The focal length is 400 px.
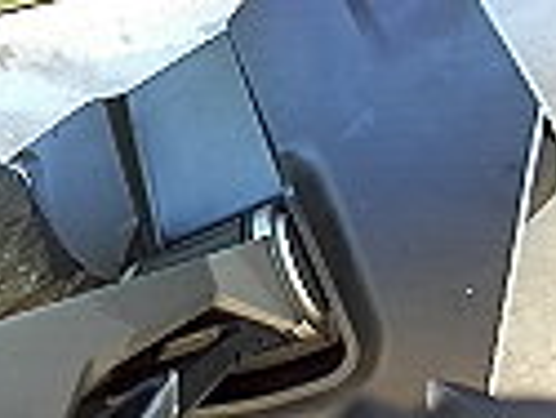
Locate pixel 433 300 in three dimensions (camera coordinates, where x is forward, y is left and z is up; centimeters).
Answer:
(36.2, -13.5, -8.0)

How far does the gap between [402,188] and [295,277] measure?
13.8cm

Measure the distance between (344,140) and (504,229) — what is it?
0.160 meters

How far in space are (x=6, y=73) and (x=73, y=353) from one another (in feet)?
3.393

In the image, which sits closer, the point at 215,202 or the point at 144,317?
the point at 144,317

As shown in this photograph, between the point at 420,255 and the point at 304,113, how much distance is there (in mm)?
182

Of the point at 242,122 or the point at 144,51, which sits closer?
the point at 242,122

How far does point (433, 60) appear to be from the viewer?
1.272 feet

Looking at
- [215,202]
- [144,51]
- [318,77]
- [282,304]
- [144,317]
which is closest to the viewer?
[144,317]

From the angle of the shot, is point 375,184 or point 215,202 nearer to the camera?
point 375,184

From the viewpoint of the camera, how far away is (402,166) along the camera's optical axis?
0.386 metres

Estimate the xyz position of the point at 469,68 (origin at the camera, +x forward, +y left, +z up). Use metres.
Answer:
(0.377, -0.172, 0.127)

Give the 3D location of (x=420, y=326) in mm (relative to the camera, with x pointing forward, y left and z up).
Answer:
(361, -124, -103)

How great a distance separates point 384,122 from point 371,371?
0.232 meters

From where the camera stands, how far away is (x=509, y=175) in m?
0.359

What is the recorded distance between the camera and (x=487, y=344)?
351 millimetres

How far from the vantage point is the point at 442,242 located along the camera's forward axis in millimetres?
367

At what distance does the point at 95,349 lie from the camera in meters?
0.162

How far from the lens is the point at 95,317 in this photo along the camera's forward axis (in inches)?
6.54

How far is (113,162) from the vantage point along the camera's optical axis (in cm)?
52.4

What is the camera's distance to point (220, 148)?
19.12 inches

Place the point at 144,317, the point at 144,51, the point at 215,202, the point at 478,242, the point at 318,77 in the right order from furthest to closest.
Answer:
the point at 144,51 → the point at 215,202 → the point at 318,77 → the point at 478,242 → the point at 144,317

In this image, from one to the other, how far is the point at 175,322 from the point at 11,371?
0.266 feet
